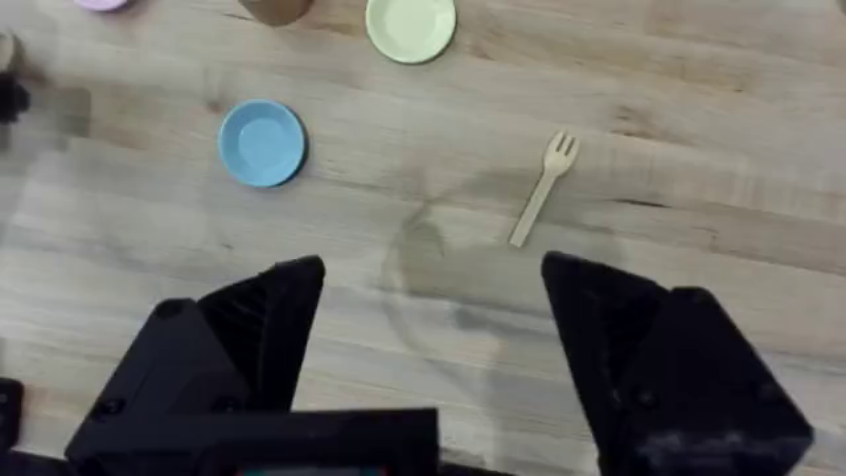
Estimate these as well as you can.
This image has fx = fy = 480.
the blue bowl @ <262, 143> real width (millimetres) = 80
